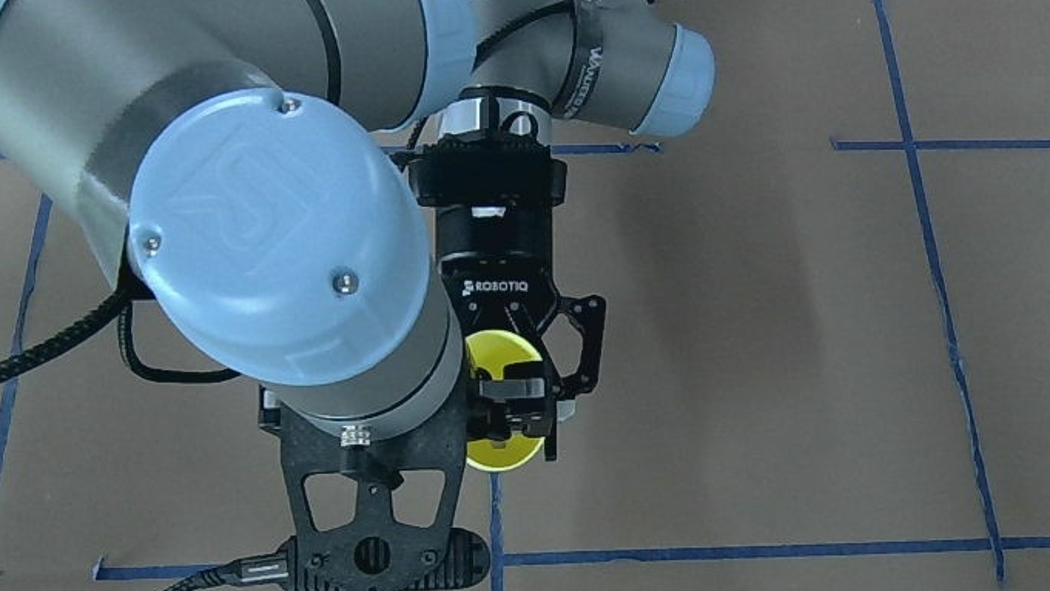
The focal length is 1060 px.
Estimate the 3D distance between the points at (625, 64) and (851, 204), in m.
0.363
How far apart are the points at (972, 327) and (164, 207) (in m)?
0.800
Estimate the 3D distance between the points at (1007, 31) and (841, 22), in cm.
17.1
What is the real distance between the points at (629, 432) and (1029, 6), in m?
0.651
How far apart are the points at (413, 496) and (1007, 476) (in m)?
0.490
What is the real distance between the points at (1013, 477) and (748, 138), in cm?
39.6
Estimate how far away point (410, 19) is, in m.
0.434
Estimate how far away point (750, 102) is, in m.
1.027
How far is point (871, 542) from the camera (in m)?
0.851
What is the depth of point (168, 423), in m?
0.872
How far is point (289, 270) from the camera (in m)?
0.284
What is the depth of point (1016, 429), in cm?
90.0
